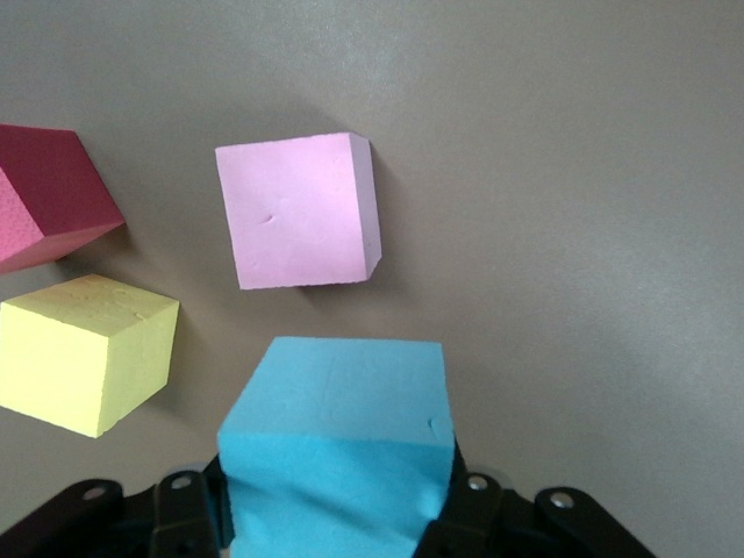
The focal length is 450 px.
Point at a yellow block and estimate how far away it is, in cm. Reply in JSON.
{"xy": [86, 342], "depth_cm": 21.9}
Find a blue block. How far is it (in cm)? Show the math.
Pixel: (337, 436)
Endpoints: (219, 447), (453, 447)
Apparent size = 453 − 219 = 234 px
Actual size ≈ 6.3 cm
Depth = focal length × actual size / apparent size = 450 × 6.3 / 234 = 12.1 cm
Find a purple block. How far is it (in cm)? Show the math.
Pixel: (300, 206)
Endpoints: (291, 139), (309, 284)
Apparent size = √((309 − 291)² + (284 − 139)²) = 146 px
Actual size ≈ 6.1 cm
Depth = focal length × actual size / apparent size = 450 × 6.1 / 146 = 18.8 cm
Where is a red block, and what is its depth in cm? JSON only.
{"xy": [58, 206], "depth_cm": 22.9}
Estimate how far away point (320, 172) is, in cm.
18.6
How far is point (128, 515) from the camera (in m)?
0.105
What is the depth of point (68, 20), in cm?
24.2
